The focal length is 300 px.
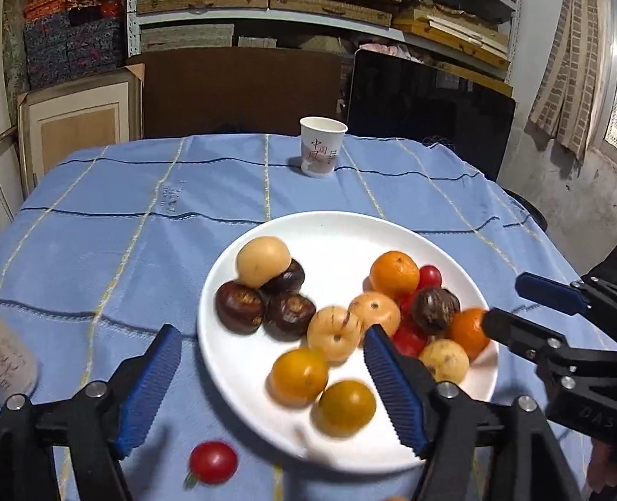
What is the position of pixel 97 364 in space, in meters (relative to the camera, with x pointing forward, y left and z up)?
(0.181, 0.163, -0.091)

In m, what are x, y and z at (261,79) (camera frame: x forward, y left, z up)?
(1.074, 0.174, 0.696)

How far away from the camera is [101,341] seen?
19.4 cm

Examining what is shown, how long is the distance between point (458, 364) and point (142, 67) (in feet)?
4.30

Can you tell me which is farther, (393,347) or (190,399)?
(190,399)

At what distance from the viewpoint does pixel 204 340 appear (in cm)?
18.4

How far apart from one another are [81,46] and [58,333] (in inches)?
54.34

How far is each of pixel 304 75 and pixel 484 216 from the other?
985 millimetres

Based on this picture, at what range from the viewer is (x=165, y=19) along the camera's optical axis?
0.83 meters

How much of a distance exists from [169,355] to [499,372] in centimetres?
28.8

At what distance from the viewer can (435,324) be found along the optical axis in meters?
0.21

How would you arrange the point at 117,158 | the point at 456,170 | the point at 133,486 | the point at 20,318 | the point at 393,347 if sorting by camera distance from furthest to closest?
the point at 456,170
the point at 117,158
the point at 20,318
the point at 133,486
the point at 393,347

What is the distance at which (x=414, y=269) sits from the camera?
26.2 centimetres

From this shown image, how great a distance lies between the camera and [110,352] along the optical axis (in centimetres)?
19.0

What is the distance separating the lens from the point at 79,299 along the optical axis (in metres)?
0.22

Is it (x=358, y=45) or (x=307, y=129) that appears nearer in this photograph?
(x=307, y=129)

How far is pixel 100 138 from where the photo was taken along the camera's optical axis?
94.9cm

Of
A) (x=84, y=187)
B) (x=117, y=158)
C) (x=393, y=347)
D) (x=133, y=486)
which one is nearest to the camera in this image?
(x=393, y=347)

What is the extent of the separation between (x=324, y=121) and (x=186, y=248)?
299mm

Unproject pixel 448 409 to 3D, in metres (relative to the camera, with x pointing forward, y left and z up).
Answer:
(0.068, -0.040, -0.043)

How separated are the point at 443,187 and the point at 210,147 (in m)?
0.43

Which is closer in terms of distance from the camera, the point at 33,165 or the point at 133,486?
the point at 133,486

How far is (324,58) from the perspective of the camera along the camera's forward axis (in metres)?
1.07
